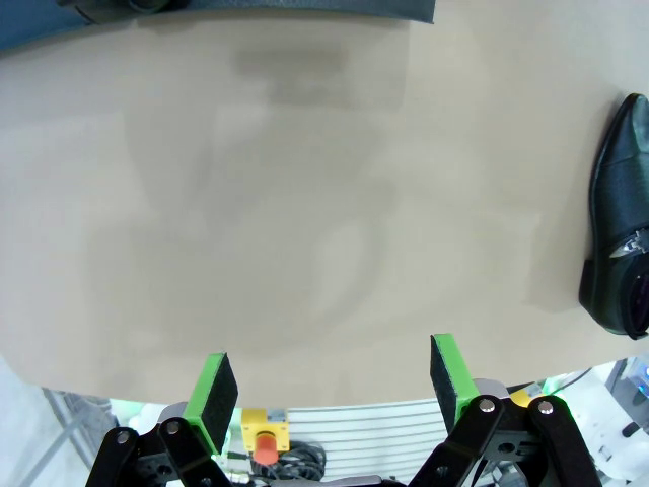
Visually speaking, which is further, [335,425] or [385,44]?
[335,425]

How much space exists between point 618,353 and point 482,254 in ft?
1.269

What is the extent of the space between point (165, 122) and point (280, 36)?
11.4 centimetres

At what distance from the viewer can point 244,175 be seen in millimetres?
290

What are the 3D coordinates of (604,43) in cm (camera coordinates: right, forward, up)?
(30.0, 26.6, 22.2)

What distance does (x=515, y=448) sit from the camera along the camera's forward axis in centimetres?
8.6

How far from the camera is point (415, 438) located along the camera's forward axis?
653 millimetres

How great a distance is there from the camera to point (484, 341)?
39.1cm

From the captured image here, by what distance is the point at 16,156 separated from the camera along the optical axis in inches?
9.87

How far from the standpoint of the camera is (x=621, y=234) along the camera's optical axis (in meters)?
0.297

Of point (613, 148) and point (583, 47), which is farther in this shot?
point (613, 148)

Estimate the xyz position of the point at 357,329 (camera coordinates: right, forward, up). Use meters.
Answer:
(0.031, 0.361, -0.080)

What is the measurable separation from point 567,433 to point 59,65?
392mm

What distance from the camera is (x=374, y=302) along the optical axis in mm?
351

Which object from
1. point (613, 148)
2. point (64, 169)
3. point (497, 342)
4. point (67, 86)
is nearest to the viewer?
point (67, 86)

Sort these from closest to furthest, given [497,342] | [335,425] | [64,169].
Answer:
[64,169] → [497,342] → [335,425]

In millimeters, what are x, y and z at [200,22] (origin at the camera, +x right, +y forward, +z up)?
(-98, 237, 177)

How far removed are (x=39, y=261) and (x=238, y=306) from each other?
218 millimetres

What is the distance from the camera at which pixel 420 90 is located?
278mm

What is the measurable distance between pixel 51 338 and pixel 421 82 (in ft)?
1.516

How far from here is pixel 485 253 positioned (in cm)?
34.4

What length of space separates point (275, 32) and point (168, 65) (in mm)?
88
